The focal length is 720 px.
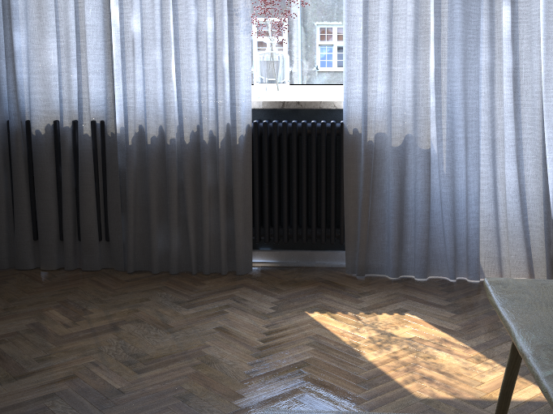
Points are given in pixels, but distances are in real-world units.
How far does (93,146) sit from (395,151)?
1.45 m

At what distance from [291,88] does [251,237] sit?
810 millimetres

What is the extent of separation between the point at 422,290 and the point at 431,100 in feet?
2.86

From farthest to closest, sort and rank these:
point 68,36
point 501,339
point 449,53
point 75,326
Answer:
point 68,36 → point 449,53 → point 75,326 → point 501,339

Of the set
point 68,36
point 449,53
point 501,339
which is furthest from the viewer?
point 68,36

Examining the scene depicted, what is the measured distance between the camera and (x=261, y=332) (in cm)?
272

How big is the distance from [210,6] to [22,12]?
35.9 inches

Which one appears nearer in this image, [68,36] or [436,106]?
[436,106]

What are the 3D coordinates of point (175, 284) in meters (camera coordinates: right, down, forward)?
(-0.47, 0.36, 3.37)

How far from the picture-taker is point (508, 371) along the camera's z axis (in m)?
1.37

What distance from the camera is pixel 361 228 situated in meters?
3.39

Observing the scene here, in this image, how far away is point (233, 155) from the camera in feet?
11.1

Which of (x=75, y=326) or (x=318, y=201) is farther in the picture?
(x=318, y=201)

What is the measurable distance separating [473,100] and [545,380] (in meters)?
2.41

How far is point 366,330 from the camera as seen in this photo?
272 cm

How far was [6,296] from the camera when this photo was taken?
10.6ft

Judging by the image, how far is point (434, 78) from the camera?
3265 millimetres

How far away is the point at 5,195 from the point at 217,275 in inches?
44.2

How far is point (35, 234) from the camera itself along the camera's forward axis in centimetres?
365

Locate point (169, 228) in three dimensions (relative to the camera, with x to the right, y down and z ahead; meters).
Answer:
(-0.52, 0.10, 3.50)

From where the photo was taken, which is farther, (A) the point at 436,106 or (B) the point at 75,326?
(A) the point at 436,106

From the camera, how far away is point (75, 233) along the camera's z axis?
3.62 metres

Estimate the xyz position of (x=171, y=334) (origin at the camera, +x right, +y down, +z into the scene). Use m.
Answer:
(-0.39, 0.47, 2.72)
